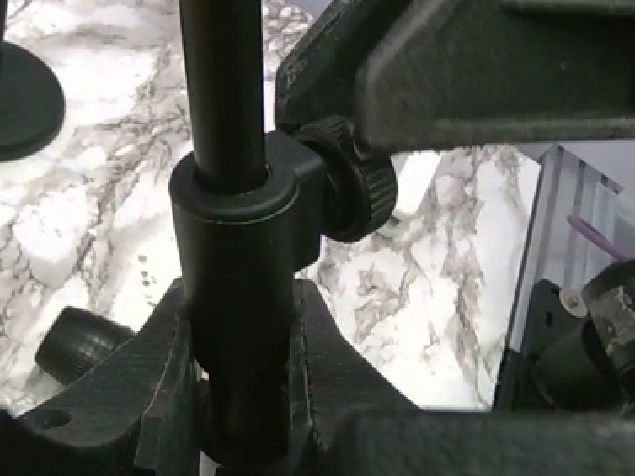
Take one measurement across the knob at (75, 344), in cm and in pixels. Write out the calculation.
Real size ≈ 4.0 cm
Edge pixels: (48, 372), (103, 317)
Size in pixels = √((103 - 48)² + (372 - 317)²) = 78 px
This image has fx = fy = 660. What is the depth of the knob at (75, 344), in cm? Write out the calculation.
Depth = focal length × real size / size in pixels = 660 × 4.0 / 78 = 33.8 cm
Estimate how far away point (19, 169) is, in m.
0.45
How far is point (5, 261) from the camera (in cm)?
41.0
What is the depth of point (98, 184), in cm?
47.1
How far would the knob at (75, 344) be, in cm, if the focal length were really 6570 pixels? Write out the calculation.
Depth = focal length × real size / size in pixels = 6570 × 4.0 / 78 = 336.9 cm
